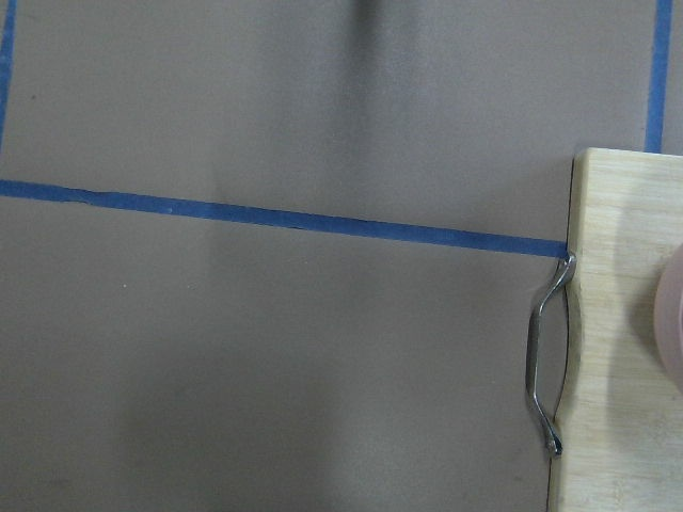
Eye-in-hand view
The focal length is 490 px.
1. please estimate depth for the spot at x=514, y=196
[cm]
29.9 cm
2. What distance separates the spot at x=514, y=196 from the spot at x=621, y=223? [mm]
61 mm
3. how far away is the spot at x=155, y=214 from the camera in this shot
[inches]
11.7 in
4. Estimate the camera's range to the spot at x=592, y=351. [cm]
28.1 cm
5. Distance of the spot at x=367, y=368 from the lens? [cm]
29.5 cm
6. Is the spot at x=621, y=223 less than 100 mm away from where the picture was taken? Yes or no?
no
